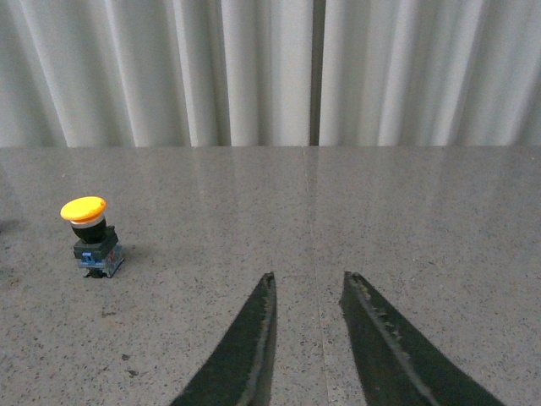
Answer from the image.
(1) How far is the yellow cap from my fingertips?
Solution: Approximately 276 millimetres.
